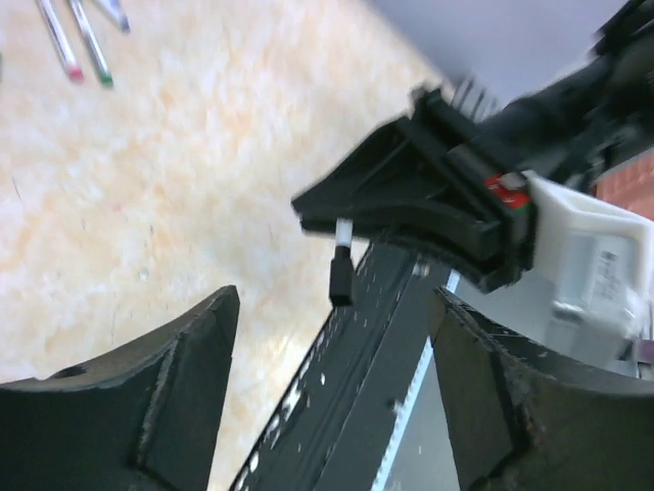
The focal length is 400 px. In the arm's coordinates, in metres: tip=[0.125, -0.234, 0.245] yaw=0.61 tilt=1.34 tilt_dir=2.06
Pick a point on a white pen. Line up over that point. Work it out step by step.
White pen: pixel (72, 67)
Where the gripper would land: (211, 374)
Error right in the picture: about -0.170 m
Error up in the picture: about 0.264 m
Picture right, in the arm's axes = (cos(yaw), sin(yaw)) = (cos(0.61), sin(0.61)) = (0.820, 0.573)
Picture up, in the arm's axes = (-sin(yaw), cos(yaw)) = (-0.573, 0.820)
Move = error right * picture right + error up * picture up = -0.170 * (0.820, 0.573) + 0.264 * (-0.573, 0.820) = (-0.291, 0.119) m
Target = tip + move = (0.125, -0.234) + (-0.291, 0.119) = (-0.166, -0.115) m
Distance to move = sqrt((-0.291)^2 + 0.119^2) = 0.314 m
Lined up before the move (within 0.02 m)? 0.314 >= 0.02, so no
